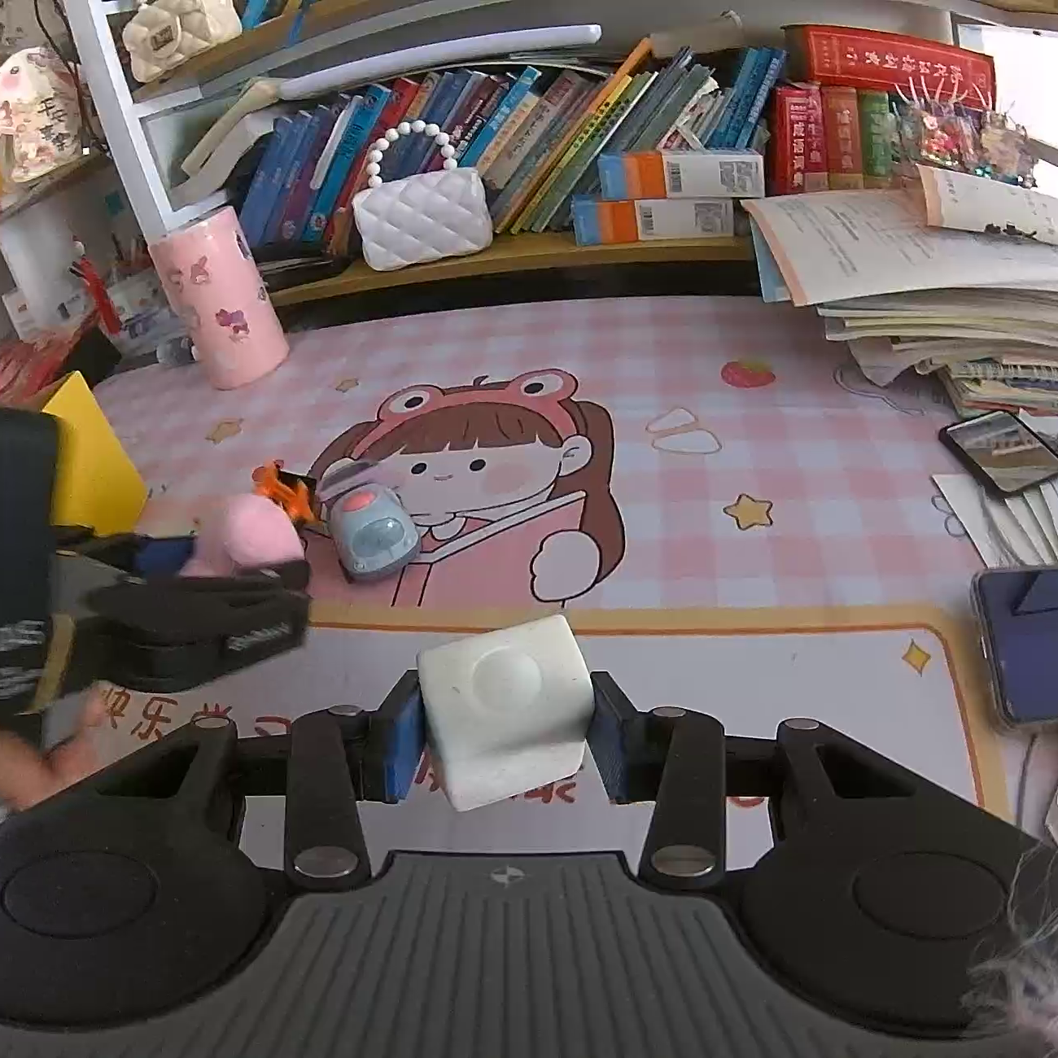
1. Roughly how far is the white cube at pixel (505, 713) from the pink cup at pixel (220, 302) in the actual scene (centimeters)? Just the number.
49.3
2. I'd like to know the width of the white cube. Use centimeters. Just the number.
3.5
3. farther from camera: the white cube or the pink plush toy?
pink plush toy
